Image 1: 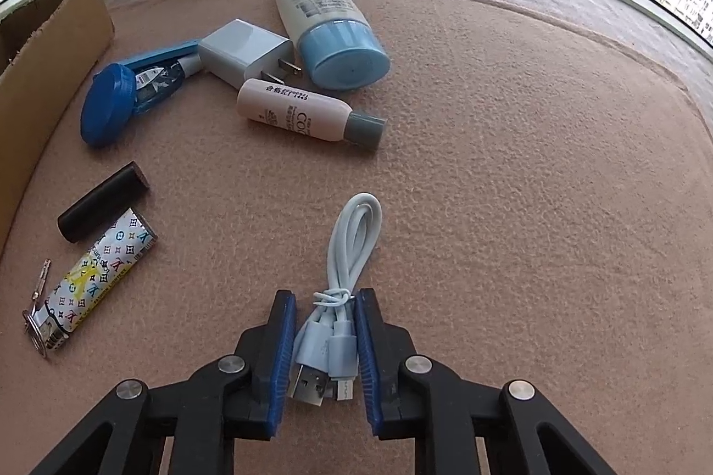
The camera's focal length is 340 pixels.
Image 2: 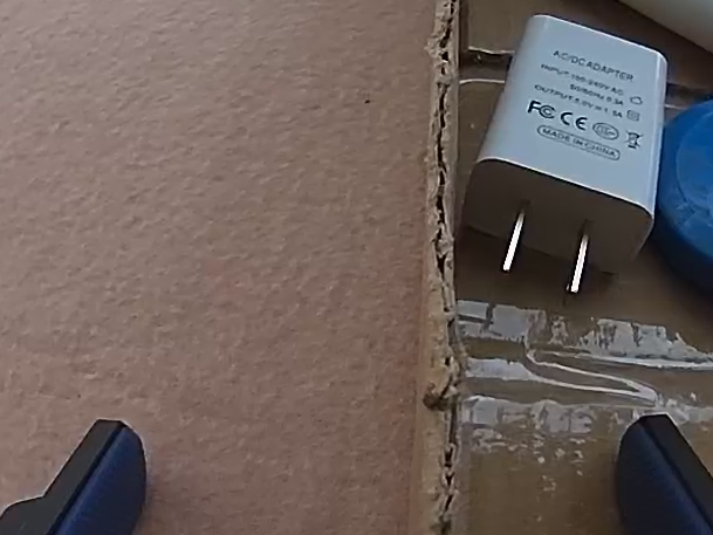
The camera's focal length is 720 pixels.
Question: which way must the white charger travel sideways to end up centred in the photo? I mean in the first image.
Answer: right

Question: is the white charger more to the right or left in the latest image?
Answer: right

